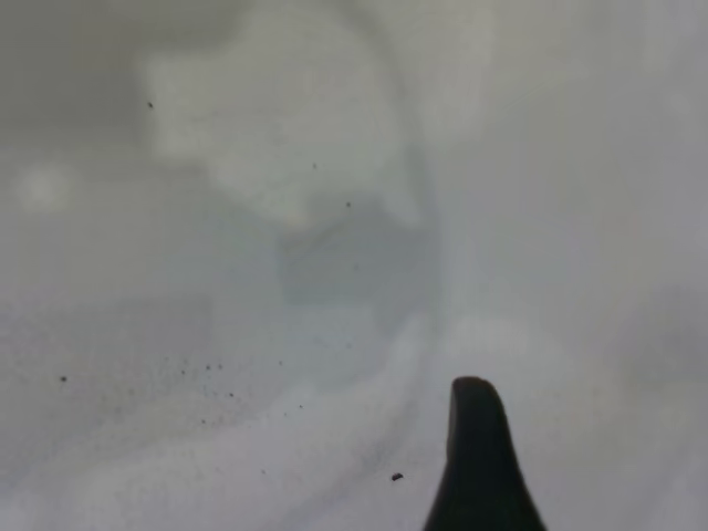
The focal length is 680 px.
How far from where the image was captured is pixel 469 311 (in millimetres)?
212

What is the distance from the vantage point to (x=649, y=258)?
0.786 ft

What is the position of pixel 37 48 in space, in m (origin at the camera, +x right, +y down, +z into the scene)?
(-0.068, -0.047, 0.142)

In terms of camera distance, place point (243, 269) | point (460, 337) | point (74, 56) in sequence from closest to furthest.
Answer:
point (74, 56) < point (243, 269) < point (460, 337)

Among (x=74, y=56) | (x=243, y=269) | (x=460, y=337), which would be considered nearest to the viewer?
(x=74, y=56)

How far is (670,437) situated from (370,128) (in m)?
0.186

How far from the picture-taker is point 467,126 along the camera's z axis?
0.631 feet

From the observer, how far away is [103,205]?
15.7 centimetres

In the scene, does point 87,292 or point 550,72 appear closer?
point 87,292

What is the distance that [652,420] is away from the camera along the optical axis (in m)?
0.266

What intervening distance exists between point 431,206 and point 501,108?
0.113 feet

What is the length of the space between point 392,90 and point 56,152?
0.273ft

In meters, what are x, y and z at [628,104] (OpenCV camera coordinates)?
(0.084, -0.053, 0.215)

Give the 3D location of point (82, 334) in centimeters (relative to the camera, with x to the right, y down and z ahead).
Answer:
(-6.7, 1.5, 16.4)

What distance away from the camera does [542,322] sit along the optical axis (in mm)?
227

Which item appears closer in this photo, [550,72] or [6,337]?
[6,337]

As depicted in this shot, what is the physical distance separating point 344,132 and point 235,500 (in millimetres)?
109

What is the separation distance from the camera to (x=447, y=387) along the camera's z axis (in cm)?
21.7

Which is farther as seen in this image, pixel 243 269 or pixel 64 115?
pixel 243 269

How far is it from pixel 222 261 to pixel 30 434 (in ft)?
0.203

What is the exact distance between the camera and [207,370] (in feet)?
0.591

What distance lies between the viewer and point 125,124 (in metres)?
0.154
